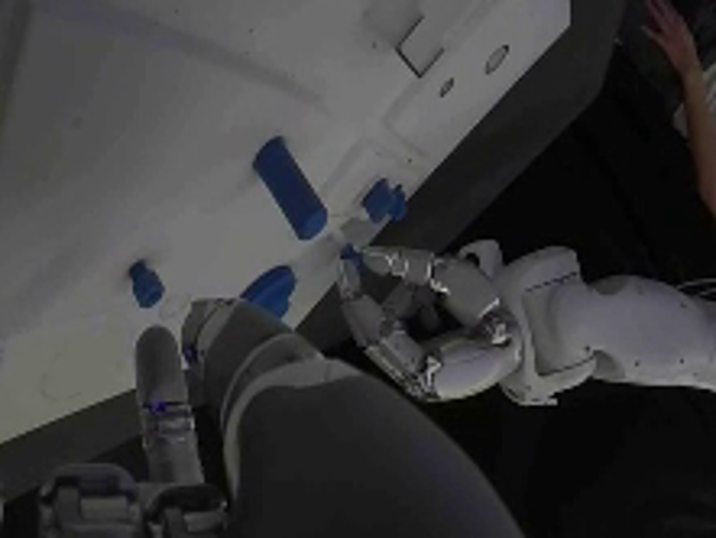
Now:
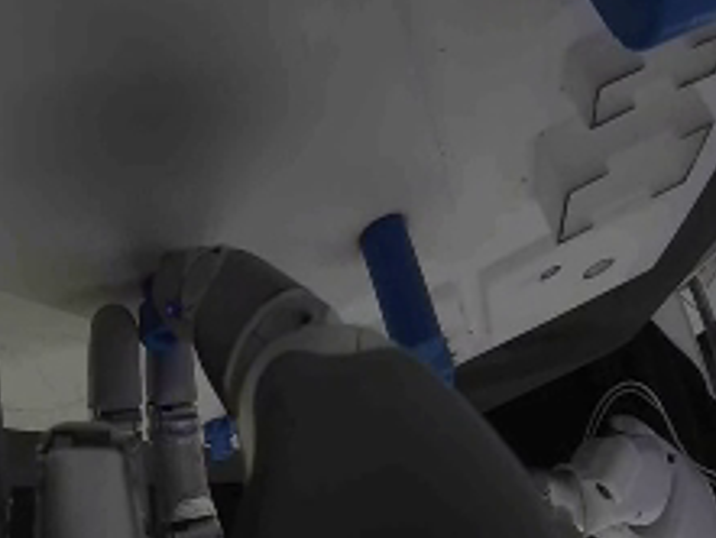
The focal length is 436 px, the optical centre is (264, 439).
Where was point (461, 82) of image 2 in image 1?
[277, 36]
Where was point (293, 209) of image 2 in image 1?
[200, 181]
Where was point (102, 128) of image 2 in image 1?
[76, 216]
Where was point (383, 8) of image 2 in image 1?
[193, 63]
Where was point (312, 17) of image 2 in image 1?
[157, 98]
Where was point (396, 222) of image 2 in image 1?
[275, 143]
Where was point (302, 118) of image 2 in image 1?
[179, 139]
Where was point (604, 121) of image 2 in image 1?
out of view
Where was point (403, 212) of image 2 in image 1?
[278, 135]
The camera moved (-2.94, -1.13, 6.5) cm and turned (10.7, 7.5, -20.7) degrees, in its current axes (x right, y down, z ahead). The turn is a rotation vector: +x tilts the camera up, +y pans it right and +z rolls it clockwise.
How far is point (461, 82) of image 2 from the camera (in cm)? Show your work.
In image 1: (277, 36)
Lens distortion: too large to triangulate
Depth by eye: about 9.6 cm
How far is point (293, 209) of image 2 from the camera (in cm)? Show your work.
In image 1: (200, 181)
Lens distortion: too large to triangulate
Depth by eye: about 10.8 cm
